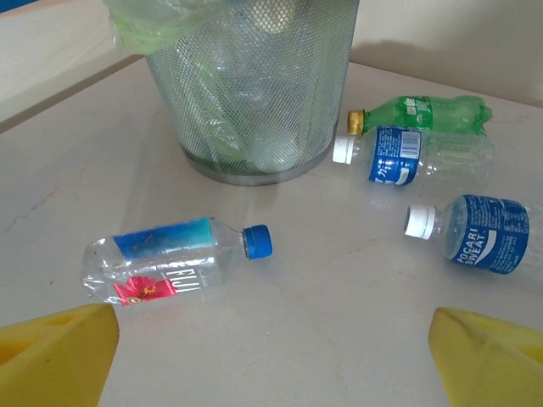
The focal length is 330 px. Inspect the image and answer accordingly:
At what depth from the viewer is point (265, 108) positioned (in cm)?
31.9

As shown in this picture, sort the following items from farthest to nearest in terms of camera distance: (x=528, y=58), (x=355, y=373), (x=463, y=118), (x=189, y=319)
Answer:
(x=528, y=58), (x=463, y=118), (x=189, y=319), (x=355, y=373)

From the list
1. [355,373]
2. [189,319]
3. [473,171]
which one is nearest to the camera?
[355,373]

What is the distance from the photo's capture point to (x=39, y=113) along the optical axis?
546 mm

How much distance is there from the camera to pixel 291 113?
1.081 ft

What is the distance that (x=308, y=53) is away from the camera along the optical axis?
0.949ft

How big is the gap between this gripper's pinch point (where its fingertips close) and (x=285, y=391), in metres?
0.19

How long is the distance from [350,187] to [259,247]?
148 mm

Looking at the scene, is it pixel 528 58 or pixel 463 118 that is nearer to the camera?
pixel 463 118

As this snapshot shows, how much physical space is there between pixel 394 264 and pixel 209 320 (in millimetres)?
180

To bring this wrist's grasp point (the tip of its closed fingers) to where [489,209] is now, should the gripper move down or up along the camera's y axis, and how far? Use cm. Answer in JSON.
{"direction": "up", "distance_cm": 2.8}

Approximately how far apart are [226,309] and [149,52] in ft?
0.80

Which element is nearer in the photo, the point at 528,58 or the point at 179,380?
the point at 179,380

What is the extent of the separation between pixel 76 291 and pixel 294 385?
22.3cm

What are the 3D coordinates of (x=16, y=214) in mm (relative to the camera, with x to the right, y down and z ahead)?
(-304, 13, 396)

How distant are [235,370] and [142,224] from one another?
191 millimetres

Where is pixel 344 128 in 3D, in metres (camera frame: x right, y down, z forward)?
(0.104, -0.104, 0.463)

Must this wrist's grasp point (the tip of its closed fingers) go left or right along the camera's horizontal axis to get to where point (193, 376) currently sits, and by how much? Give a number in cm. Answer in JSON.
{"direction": "left", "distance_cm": 6.2}

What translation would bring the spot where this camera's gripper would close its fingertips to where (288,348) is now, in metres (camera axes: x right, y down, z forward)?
(0.014, 0.086, 0.179)

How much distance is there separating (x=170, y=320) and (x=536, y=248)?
1.014 feet

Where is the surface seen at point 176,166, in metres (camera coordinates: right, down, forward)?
(-0.122, -0.048, 0.434)

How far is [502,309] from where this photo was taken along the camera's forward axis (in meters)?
0.28

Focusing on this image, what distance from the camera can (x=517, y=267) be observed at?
0.27 meters

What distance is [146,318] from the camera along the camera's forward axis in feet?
0.98

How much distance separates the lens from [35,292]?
323mm

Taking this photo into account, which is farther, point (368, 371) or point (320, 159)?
point (320, 159)

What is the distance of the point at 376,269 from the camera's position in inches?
12.43
